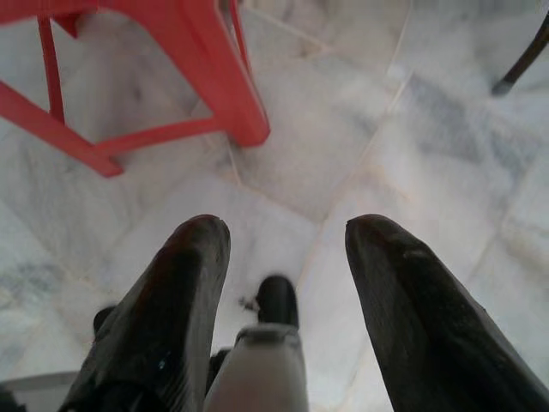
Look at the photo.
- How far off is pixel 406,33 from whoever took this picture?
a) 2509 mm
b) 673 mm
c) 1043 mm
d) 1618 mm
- b)
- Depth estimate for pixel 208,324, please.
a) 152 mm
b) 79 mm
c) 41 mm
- b)
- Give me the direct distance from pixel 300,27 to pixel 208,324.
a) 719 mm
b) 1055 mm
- a)
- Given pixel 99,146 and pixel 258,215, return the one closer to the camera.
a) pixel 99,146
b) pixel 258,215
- a)
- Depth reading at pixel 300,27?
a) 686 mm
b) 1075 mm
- a)
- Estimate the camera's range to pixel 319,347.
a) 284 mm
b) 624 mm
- b)
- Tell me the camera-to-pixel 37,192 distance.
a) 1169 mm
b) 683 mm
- b)
